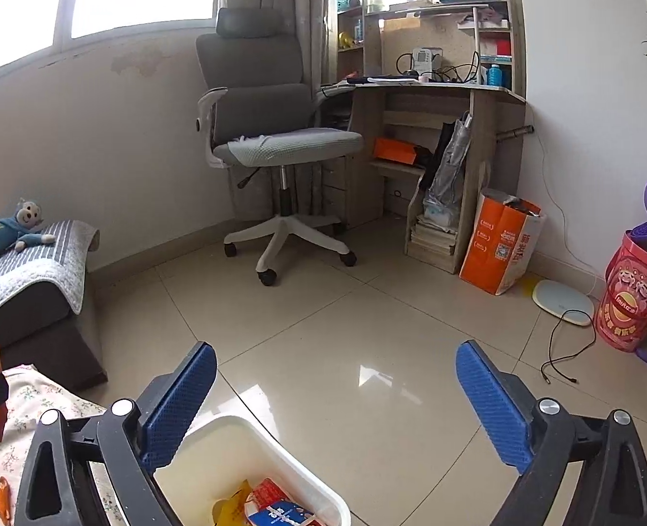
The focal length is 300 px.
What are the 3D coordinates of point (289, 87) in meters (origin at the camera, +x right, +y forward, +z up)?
(-0.155, 1.128, 0.754)

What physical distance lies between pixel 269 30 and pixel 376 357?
1409mm

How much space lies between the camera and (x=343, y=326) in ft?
2.860

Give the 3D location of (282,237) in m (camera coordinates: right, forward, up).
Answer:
(-0.163, 1.181, 0.102)

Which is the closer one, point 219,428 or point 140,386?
point 219,428

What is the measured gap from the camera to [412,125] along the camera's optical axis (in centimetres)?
127.9

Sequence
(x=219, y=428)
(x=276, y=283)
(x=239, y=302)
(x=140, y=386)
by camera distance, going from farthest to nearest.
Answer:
1. (x=276, y=283)
2. (x=239, y=302)
3. (x=140, y=386)
4. (x=219, y=428)

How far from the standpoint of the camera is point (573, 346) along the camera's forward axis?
2.201ft

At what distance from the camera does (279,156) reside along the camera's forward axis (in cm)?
83.7

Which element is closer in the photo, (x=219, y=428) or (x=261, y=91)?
(x=219, y=428)

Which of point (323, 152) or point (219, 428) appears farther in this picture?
point (323, 152)

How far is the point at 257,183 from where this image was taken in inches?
52.72

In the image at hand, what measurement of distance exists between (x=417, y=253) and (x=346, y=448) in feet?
2.790

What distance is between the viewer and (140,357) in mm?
750

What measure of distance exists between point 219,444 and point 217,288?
2.605 feet

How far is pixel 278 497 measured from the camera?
0.369 m

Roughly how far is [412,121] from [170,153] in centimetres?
111.3

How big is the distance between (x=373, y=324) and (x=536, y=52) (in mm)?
1182

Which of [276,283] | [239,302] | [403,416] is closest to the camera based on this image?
[403,416]

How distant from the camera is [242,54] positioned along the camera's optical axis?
1.011 metres

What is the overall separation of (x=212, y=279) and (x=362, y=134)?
3.060 feet

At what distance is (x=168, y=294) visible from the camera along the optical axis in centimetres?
103.7

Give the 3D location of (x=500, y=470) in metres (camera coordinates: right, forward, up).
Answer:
(0.356, 0.424, -0.430)
